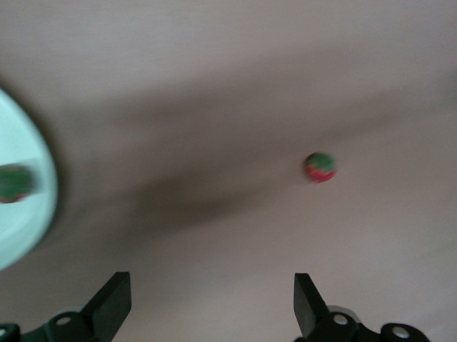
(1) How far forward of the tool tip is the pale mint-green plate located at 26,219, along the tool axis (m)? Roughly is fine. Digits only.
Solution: 0.08
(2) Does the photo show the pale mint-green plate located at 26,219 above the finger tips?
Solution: yes
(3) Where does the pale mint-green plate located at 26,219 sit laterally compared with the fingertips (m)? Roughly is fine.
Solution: left by 0.17
